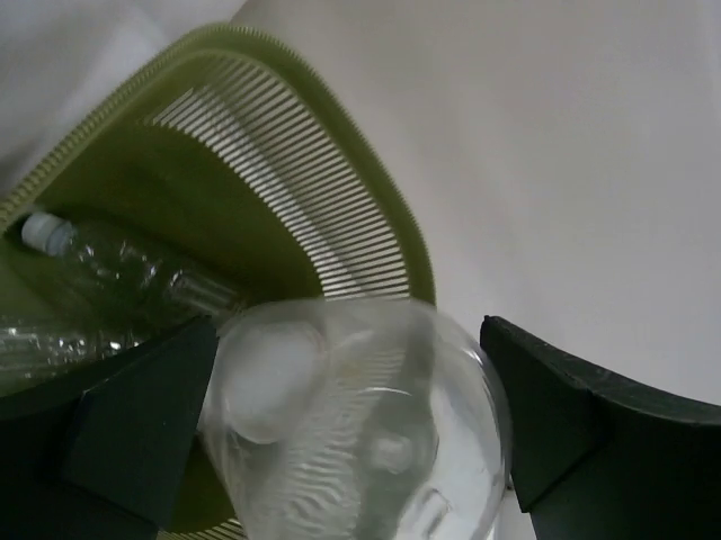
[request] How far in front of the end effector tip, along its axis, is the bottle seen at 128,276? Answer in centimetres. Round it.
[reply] About 16 cm
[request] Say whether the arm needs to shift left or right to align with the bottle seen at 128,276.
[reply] Left
